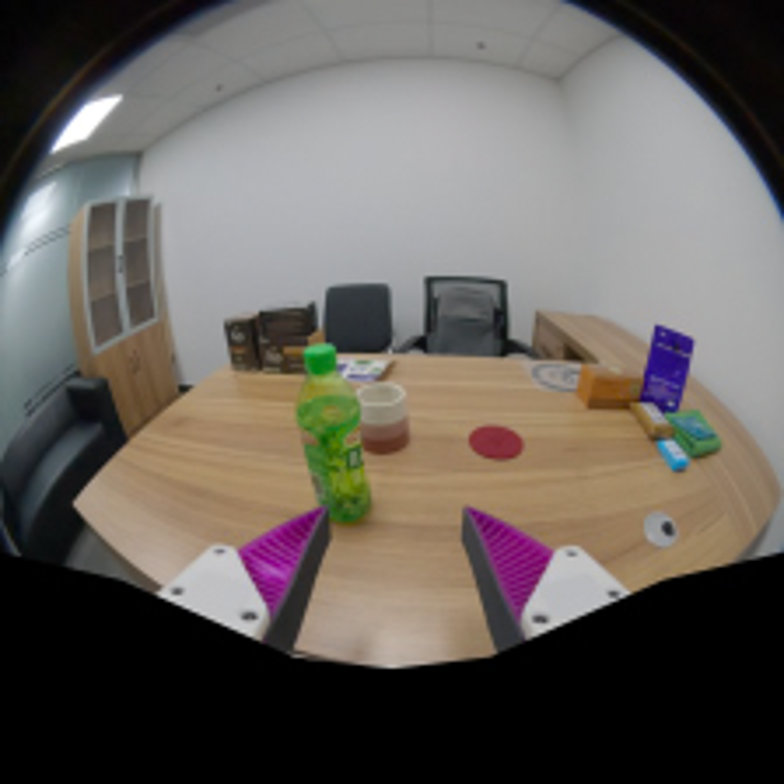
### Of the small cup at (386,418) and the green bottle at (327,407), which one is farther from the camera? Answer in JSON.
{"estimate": "small cup"}

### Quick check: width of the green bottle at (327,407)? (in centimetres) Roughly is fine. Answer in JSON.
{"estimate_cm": 5}

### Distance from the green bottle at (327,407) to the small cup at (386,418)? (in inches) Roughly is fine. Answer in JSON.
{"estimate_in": 6}

